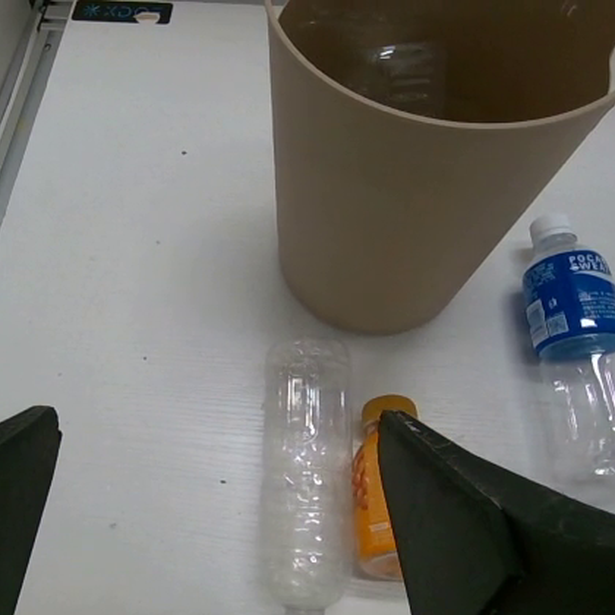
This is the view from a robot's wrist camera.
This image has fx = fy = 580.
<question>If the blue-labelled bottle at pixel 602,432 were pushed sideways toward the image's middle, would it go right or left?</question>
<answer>left</answer>
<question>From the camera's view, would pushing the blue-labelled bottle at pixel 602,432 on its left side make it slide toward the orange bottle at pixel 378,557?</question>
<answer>no</answer>
